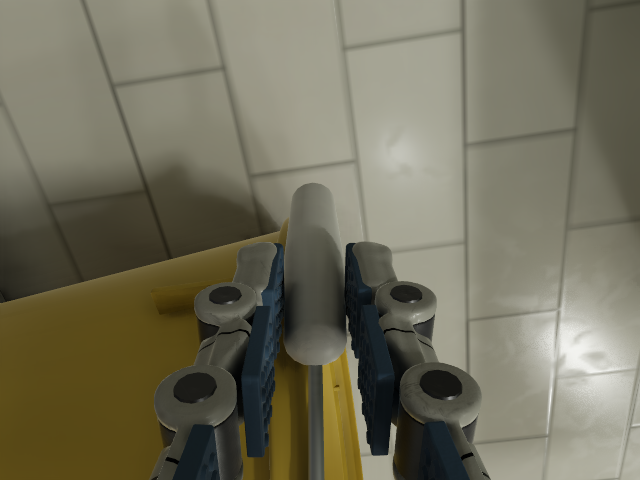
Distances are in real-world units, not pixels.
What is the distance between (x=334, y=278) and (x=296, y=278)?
1.2 centimetres

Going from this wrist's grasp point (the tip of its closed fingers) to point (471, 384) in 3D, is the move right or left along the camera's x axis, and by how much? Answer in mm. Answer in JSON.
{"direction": "right", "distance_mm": 30}

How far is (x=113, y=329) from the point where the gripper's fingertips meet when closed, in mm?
92

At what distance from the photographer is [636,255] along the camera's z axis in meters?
0.386

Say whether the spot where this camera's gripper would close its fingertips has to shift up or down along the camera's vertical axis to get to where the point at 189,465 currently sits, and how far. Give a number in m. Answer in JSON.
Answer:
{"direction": "down", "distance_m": 0.017}

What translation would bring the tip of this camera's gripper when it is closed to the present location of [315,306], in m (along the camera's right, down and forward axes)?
(0.000, 0.000, 0.003)

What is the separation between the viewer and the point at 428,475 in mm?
86

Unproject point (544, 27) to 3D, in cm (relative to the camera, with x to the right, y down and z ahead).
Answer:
(13.8, -13.1, 30.8)

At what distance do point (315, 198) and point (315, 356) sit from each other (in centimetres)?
7.2

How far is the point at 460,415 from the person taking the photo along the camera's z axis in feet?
0.286

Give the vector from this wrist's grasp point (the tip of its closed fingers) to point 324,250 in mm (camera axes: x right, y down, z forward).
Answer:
(3, -15, 25)

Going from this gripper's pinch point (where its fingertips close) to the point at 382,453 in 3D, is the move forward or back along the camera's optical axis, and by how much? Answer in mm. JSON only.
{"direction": "back", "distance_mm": 33}

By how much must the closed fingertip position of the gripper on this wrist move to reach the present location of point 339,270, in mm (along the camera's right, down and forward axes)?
(8, -9, 23)

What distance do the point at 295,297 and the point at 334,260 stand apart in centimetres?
2.2

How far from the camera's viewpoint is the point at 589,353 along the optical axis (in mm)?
432

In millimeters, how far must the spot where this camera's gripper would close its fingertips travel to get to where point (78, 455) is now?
90

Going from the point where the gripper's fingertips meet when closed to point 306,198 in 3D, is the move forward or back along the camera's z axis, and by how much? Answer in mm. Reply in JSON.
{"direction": "forward", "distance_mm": 55}

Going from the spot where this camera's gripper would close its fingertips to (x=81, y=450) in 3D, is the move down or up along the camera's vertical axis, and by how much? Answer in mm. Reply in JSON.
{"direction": "down", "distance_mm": 47}

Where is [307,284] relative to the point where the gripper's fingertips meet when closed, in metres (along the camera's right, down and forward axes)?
(-0.002, -0.005, 0.011)

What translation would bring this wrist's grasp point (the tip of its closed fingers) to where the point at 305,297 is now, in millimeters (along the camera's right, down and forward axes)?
(-3, -2, 7)
